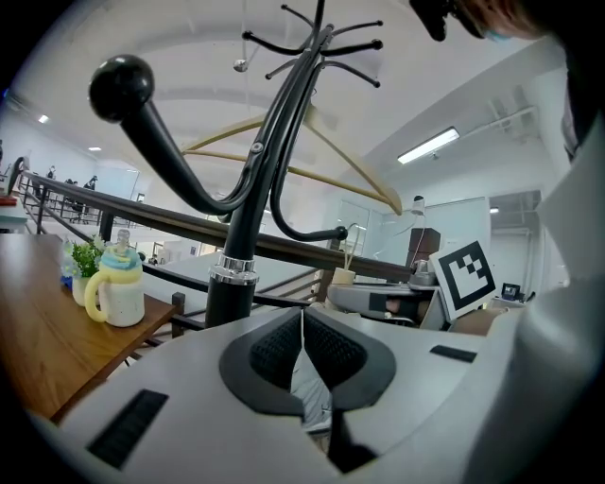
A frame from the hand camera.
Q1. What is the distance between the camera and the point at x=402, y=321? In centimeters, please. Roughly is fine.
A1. 12 cm.

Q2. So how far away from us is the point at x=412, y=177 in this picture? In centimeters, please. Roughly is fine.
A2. 244 cm.

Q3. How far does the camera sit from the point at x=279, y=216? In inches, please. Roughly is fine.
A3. 6 in.

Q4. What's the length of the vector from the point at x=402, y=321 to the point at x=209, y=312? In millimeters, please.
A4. 203 mm.

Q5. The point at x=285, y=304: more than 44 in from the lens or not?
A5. No.

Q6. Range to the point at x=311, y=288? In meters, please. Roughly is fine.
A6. 2.03 m.

